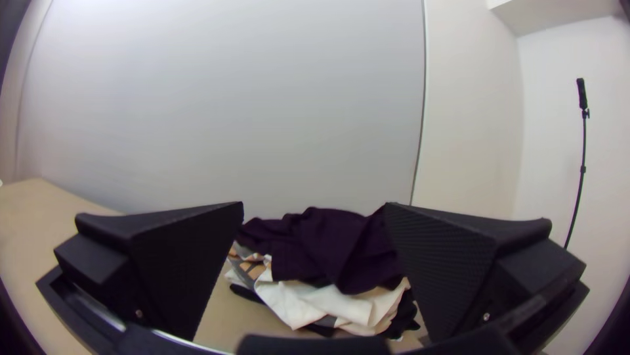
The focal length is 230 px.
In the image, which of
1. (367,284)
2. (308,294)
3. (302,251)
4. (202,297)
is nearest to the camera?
(202,297)

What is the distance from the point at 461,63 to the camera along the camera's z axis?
25.32 inches

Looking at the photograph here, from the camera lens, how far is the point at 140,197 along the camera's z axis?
1.684 feet

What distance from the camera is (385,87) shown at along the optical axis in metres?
0.705

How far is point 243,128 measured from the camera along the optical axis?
23.34 inches

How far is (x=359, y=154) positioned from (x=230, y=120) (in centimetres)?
39.6

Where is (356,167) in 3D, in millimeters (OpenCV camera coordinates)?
(125, 51, 689)

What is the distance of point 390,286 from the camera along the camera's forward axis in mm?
244

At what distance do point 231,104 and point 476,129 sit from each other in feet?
2.548

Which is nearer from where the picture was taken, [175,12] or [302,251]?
[302,251]

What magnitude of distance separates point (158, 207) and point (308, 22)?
2.362 feet

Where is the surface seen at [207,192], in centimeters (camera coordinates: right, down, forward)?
(-30.1, 11.6, 57.2)

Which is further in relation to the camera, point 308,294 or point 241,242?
point 241,242

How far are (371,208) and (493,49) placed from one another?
2.348 feet

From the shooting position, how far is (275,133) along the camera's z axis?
0.617 metres

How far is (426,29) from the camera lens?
73.1 centimetres

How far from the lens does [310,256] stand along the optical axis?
0.930ft

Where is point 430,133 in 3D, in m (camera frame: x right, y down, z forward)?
(0.422, -0.062, 0.748)

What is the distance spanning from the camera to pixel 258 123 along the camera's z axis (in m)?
0.602

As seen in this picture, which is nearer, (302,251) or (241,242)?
(302,251)

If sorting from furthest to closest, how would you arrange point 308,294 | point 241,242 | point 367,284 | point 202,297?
1. point 241,242
2. point 308,294
3. point 367,284
4. point 202,297

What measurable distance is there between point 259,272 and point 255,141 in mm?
368

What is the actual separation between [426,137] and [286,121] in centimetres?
51.1
